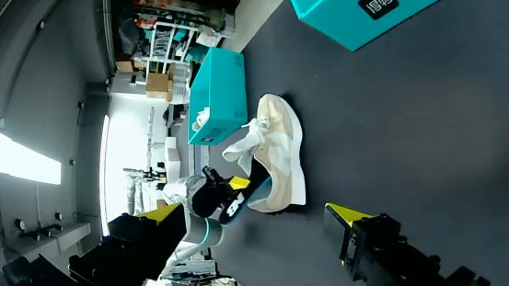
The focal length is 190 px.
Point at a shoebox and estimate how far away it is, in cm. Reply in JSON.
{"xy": [218, 88], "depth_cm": 63.5}
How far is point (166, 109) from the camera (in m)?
4.728
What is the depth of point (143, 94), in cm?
449.6
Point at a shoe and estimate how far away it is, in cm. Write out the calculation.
Position in the image: (273, 137)
Edges: (223, 155), (299, 151)
Span in pixels = √((299 - 223)² + (155 - 151)²) = 76 px
Real span ≈ 16.4 cm
Depth = focal length · real span / span in pixels = 190 · 16.4 / 76 = 41.0 cm
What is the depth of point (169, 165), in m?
2.033
